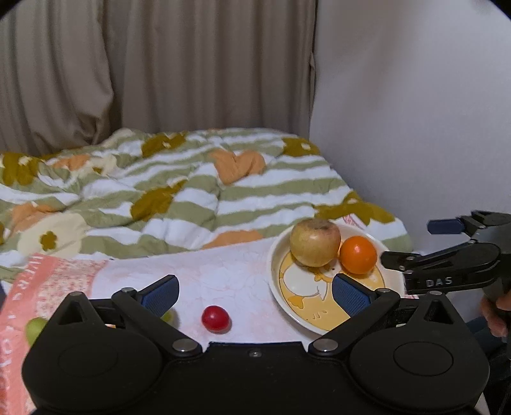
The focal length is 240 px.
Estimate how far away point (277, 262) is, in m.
0.329
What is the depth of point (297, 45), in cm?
105.2
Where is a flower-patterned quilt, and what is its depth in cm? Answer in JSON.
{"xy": [133, 195], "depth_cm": 72.1}
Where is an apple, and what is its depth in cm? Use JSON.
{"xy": [315, 239], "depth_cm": 30.8}
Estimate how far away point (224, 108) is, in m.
1.256
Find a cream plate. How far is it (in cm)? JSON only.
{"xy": [302, 290], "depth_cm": 31.1}
